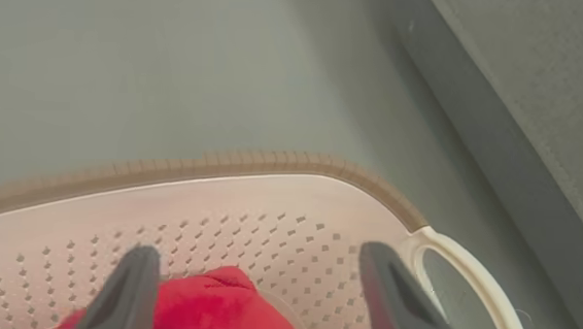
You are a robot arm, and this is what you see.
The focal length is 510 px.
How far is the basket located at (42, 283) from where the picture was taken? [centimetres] 26.9cm or so.
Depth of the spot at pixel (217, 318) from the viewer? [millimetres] 309mm or so.
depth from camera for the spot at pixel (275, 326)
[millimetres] About 308mm from the camera.
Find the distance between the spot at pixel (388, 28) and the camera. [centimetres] It's roughly 65.8cm from the lens.
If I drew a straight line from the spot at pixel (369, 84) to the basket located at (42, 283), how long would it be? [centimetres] Roughly 41.9cm.
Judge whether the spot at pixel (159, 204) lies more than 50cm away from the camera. nope
